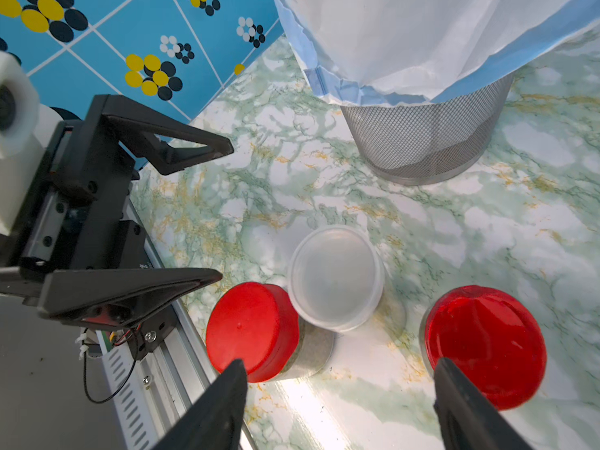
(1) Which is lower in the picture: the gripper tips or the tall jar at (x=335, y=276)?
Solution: the gripper tips
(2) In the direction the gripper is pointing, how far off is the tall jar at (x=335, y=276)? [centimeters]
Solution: 6 cm
